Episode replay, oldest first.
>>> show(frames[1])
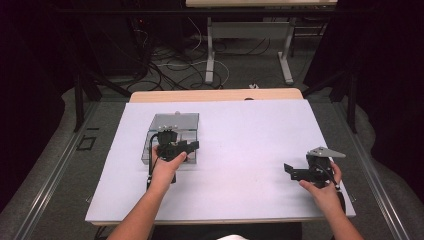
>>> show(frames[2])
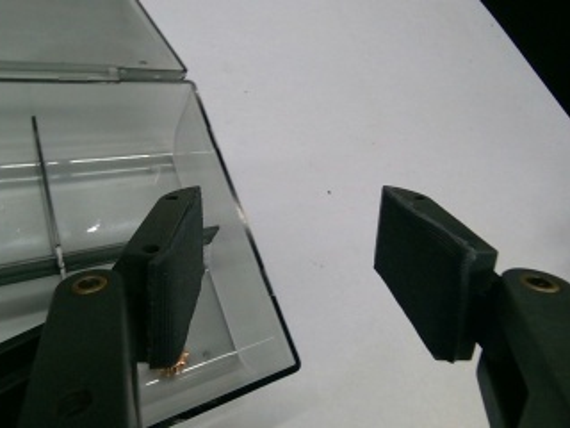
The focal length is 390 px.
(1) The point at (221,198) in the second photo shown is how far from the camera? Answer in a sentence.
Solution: Measured from the camera, the point at (221,198) in the second photo shown is 15.2 cm away.
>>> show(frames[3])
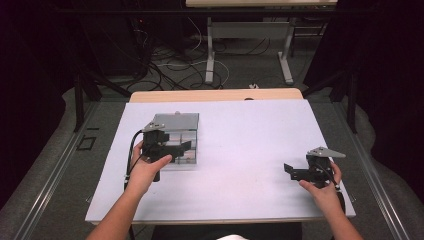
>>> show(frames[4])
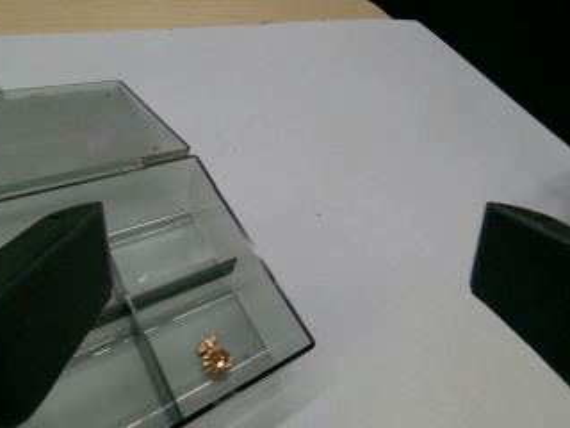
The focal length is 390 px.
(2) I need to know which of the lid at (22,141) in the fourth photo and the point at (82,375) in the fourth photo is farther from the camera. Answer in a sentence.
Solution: Given the lid at (22,141) in the fourth photo and the point at (82,375) in the fourth photo, the farther one from the lens is the lid at (22,141) in the fourth photo.
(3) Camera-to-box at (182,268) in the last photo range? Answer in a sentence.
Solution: The camera sees the box at (182,268) in the last photo at a depth of 22.1 cm.
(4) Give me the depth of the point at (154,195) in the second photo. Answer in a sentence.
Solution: The distance between the lens and the point at (154,195) in the second photo is 17.8 cm.
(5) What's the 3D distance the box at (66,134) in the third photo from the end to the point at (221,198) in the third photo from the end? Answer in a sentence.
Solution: A string stretched from the box at (66,134) in the third photo from the end to the point at (221,198) in the third photo from the end would measure 8.3 cm.
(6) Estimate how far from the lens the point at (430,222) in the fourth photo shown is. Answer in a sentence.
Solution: The camera sees the point at (430,222) in the fourth photo shown at a depth of 31.4 cm.
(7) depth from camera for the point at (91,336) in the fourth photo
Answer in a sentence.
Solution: The depth of the point at (91,336) in the fourth photo is 18.3 cm.
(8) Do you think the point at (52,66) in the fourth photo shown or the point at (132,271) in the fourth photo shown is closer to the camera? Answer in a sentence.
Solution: Of the point at (52,66) in the fourth photo shown and the point at (132,271) in the fourth photo shown, the one in front from the camera's view is the point at (132,271) in the fourth photo shown.
